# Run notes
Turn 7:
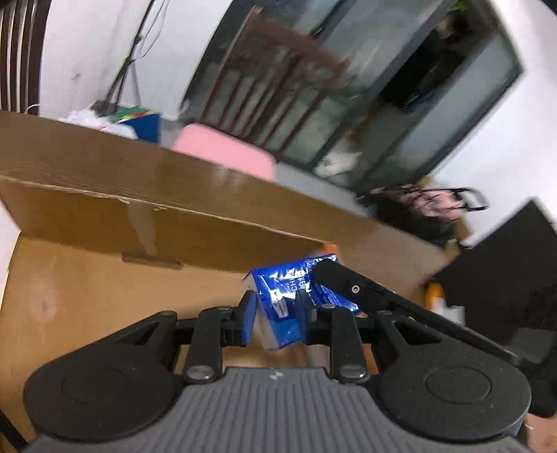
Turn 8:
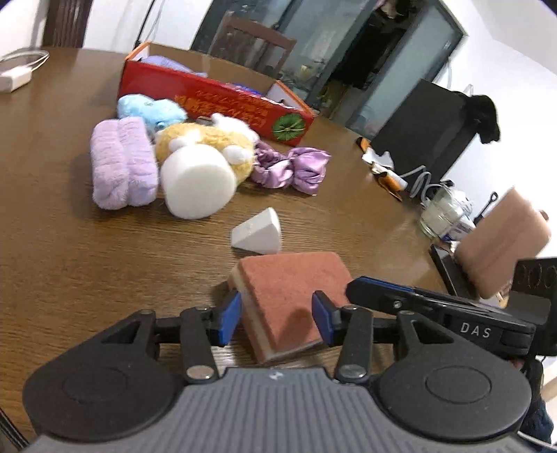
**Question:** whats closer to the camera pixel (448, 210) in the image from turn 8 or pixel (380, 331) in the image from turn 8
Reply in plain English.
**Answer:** Pretty sure it's pixel (380, 331) in the image from turn 8.

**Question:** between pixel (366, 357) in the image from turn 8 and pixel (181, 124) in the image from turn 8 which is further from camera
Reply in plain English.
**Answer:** Pixel (181, 124) in the image from turn 8 is the farther one.

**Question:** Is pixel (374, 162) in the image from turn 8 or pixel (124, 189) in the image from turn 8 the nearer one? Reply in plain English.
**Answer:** Pixel (124, 189) in the image from turn 8 is closest.

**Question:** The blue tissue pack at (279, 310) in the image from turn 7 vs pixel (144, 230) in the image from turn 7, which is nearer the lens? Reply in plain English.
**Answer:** Looks like the blue tissue pack at (279, 310) in the image from turn 7.

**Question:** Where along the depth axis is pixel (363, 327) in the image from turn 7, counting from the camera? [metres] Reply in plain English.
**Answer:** 0.094 m, roughly.

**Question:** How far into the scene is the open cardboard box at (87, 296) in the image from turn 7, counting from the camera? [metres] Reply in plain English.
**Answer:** It's 0.165 m away.

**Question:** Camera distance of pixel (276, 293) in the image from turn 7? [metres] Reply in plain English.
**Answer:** 0.162 m or so.

